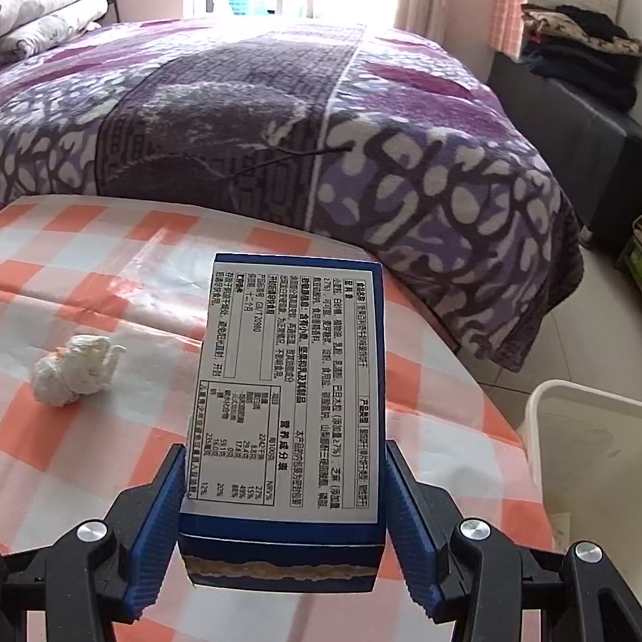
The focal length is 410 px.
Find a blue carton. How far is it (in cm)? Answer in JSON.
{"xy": [293, 398], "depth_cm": 11.1}
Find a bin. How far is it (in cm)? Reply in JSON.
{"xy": [614, 484], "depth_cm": 32.2}
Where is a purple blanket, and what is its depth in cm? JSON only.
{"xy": [227, 116], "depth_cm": 36.9}
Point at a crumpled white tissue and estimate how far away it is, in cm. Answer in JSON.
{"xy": [73, 369], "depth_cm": 22.1}
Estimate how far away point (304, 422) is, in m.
0.109
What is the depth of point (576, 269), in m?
0.391
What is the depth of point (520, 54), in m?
1.112
